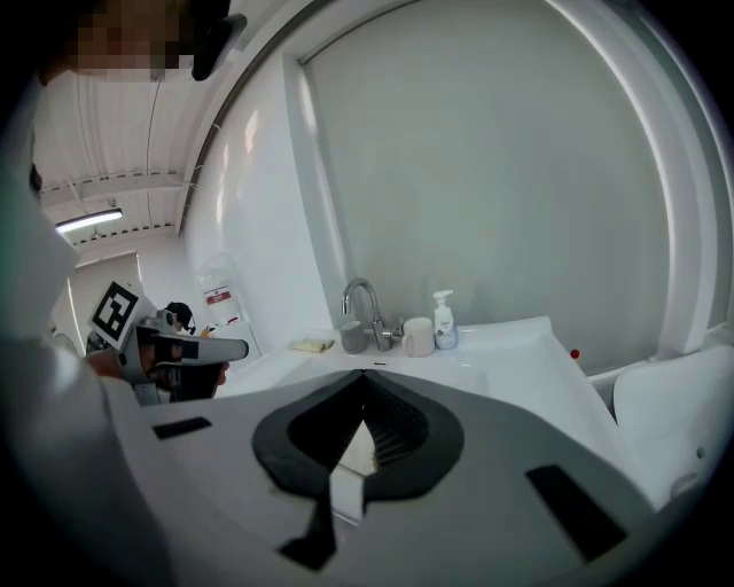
Query: does point (396, 323) sit further than 400 millimetres away from the lens
Reply YES or NO.
Result: YES
Query: Depth to point (301, 148), please. Use a full sentence.
Result: From the viewpoint of this photo, point (301, 148) is 680 millimetres away.
Query: Compare the depth of point (400, 175) and point (505, 179); which is closer to the camera? Use a full sentence.
Result: Of point (400, 175) and point (505, 179), nearest the camera position is point (505, 179).
